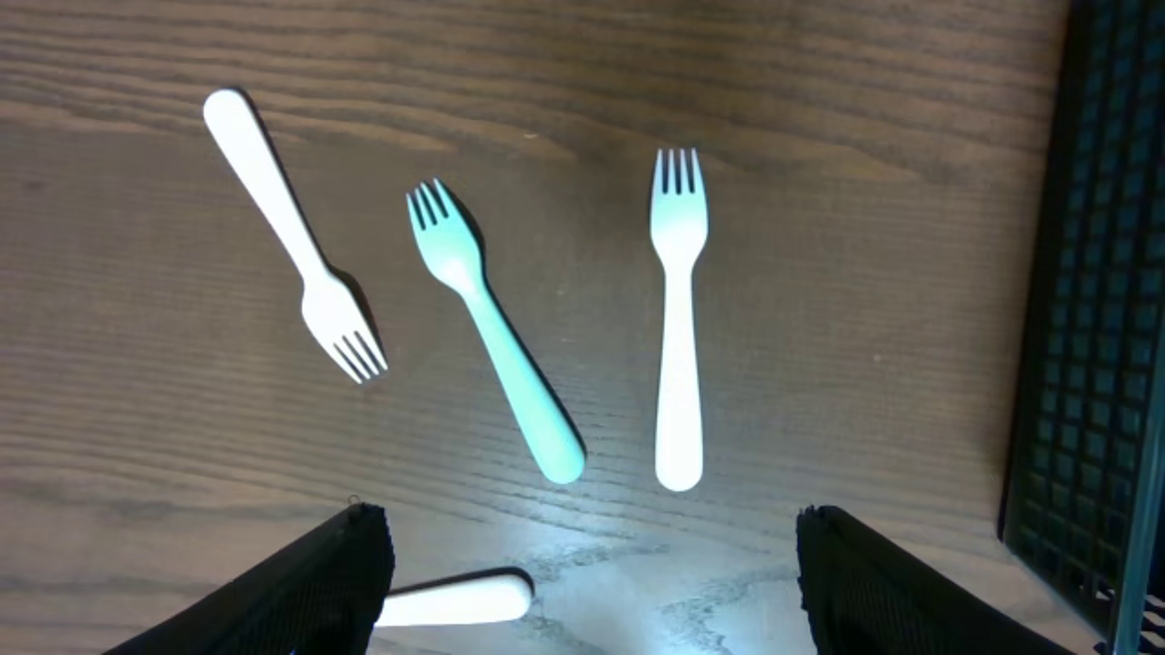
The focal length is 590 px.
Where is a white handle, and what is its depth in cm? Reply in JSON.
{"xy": [232, 120], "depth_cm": 28.9}
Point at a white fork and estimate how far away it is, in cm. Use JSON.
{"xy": [334, 317], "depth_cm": 28.4}
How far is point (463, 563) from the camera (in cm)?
29.2
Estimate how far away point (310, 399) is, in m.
0.29
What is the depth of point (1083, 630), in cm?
27.4
